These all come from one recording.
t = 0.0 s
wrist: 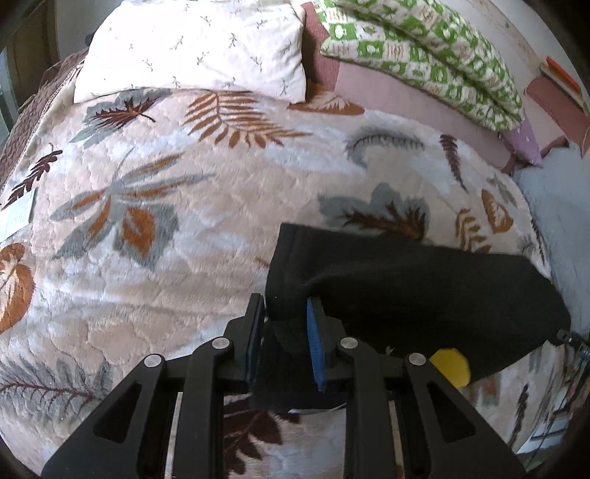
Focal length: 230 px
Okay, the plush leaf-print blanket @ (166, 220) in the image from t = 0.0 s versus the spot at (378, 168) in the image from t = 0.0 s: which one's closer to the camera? The plush leaf-print blanket @ (166, 220) in the image from t = 0.0 s is nearer the lens.
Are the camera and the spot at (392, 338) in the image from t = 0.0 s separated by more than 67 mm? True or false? True
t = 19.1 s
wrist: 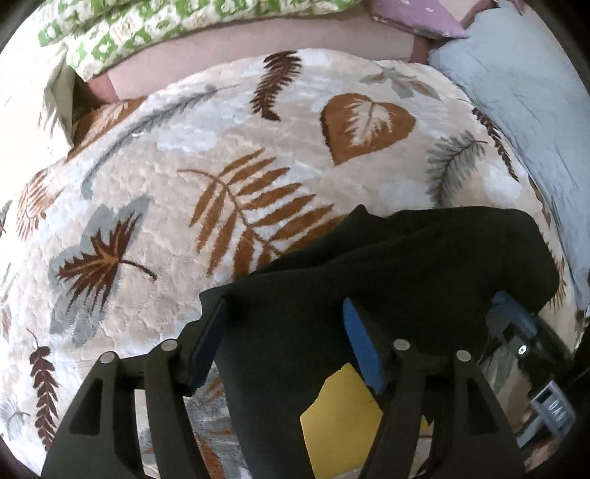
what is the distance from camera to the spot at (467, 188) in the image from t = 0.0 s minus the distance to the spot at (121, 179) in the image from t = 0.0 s Something like 129 mm.
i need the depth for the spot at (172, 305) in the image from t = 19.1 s 143 mm from the camera.
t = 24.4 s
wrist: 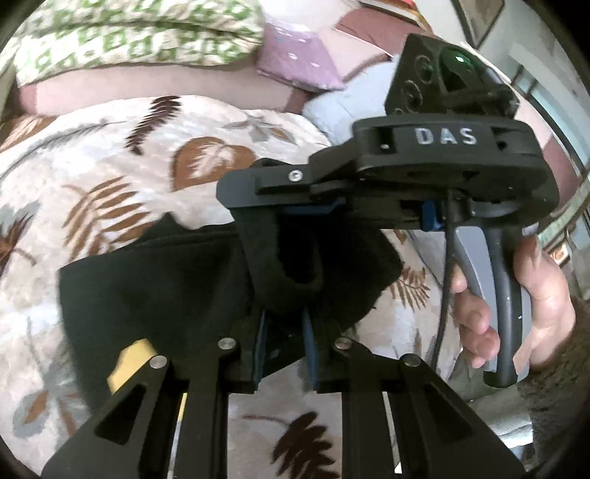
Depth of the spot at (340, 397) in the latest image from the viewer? The spot at (340, 397) in the latest image sits about 175 mm away.
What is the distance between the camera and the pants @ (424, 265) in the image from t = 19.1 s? 123 mm, roughly.
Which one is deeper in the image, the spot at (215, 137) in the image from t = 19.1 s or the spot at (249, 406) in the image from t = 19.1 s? Looks like the spot at (215, 137) in the image from t = 19.1 s.
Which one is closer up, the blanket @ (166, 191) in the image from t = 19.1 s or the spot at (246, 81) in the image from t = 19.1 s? The blanket @ (166, 191) in the image from t = 19.1 s.
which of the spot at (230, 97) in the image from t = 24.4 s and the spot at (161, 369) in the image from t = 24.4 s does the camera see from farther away That's the spot at (230, 97) in the image from t = 24.4 s.
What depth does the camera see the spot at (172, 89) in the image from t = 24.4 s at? Estimated at 345 mm.
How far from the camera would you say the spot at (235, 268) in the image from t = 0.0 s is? It's 155 mm away.
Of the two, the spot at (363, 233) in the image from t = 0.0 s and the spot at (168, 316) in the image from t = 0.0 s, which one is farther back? The more distant is the spot at (363, 233) in the image from t = 0.0 s.
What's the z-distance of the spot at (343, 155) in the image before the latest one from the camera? Looks like 201 mm.
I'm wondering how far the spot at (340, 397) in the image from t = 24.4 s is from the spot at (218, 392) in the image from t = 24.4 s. Estimated: 175 mm.
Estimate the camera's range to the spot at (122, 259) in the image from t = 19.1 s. 157 mm from the camera.
